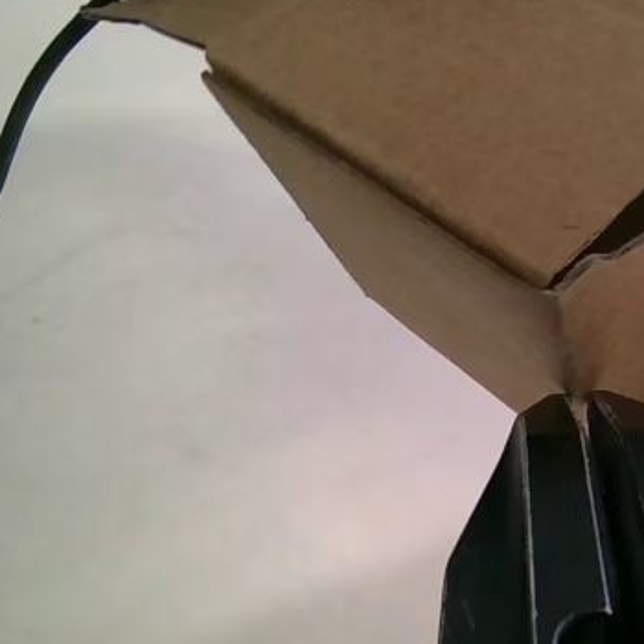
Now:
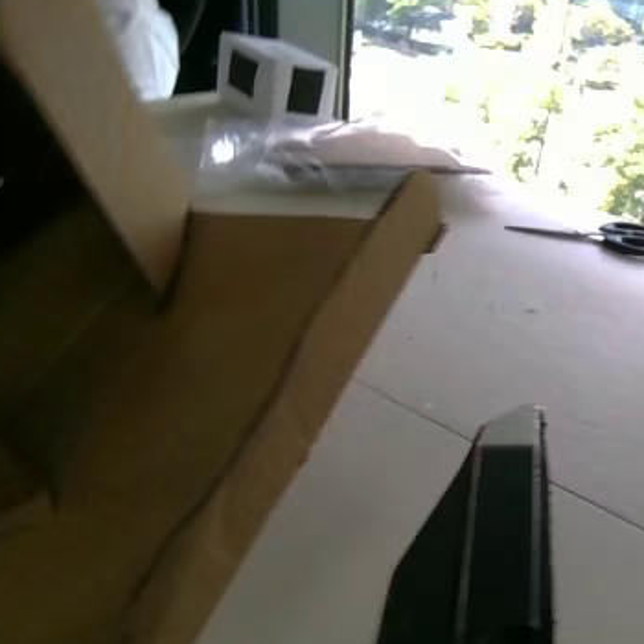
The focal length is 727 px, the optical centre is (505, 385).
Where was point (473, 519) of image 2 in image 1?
on the gripper
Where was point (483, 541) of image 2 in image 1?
on the gripper
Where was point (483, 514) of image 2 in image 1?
on the gripper
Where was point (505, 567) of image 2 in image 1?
on the gripper
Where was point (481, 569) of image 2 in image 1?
on the gripper
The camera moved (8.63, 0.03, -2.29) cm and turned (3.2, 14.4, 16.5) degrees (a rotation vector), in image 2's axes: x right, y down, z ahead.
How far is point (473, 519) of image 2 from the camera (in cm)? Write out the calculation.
In image 1: it moves with the camera, so can't triangulate
Depth: about 7.1 cm
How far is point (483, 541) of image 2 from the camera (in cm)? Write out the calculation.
In image 1: it moves with the camera, so can't triangulate
Depth: about 6.8 cm
